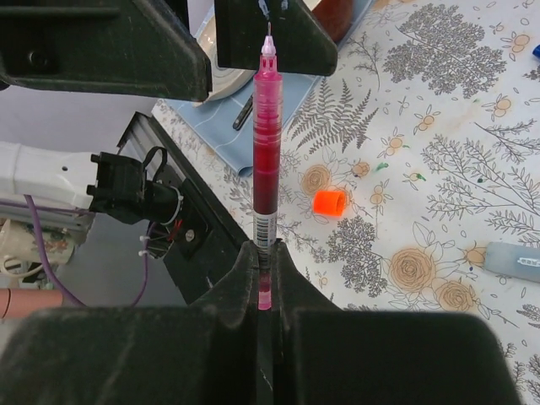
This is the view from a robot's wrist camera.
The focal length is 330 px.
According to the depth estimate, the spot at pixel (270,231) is 0.14 metres from the camera.
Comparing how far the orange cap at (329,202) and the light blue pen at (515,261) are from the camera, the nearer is the light blue pen.
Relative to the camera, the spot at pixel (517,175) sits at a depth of 0.27 metres.
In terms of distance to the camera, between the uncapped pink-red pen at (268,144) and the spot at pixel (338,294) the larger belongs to the spot at pixel (338,294).
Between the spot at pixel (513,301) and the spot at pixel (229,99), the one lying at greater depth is the spot at pixel (229,99).
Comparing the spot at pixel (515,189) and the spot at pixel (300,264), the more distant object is the spot at pixel (300,264).
